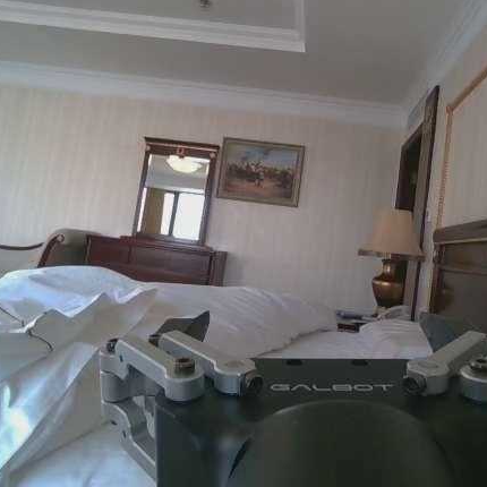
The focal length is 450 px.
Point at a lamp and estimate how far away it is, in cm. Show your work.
Position in the image: (392, 242)
Opposite edges: (379, 214), (403, 293)
Span in the image = sqrt((403 - 379)^2 + (293 - 214)^2) = 83 px
Real span ≈ 53.4 cm
Distance = focal length * real span / span in the image = 450 * 53.4 / 83 = 289.5 cm
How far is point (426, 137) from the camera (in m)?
3.185
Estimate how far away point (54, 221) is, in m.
4.283
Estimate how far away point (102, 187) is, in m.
4.300
